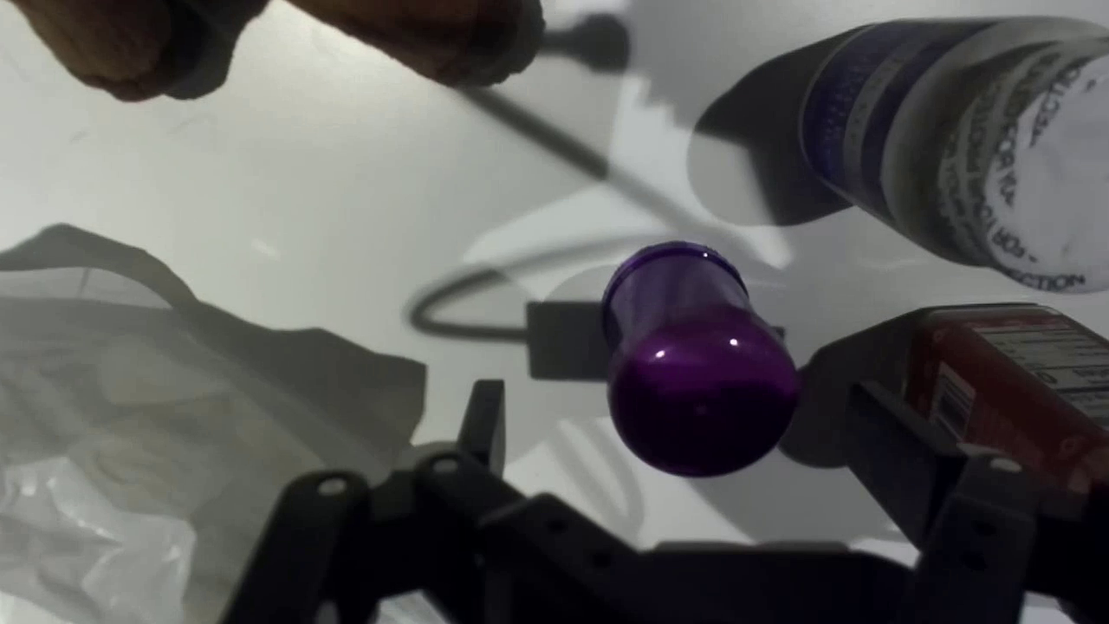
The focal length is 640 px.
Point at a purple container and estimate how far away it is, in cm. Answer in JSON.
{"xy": [704, 382], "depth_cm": 13.4}
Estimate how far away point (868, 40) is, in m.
0.15
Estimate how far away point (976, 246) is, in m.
0.11
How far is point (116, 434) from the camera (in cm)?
15.3
